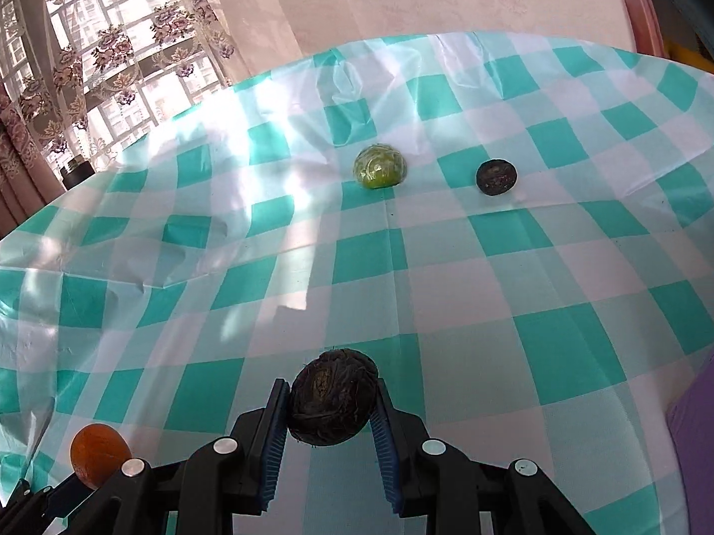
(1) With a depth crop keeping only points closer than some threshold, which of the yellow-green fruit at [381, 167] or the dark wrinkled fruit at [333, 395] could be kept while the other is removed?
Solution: The dark wrinkled fruit
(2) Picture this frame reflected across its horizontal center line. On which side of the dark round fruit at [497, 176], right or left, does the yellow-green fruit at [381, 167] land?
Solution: Left
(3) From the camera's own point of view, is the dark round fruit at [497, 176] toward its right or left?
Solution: Right
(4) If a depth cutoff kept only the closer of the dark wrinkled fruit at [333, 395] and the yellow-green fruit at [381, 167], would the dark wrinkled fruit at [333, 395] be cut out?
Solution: No
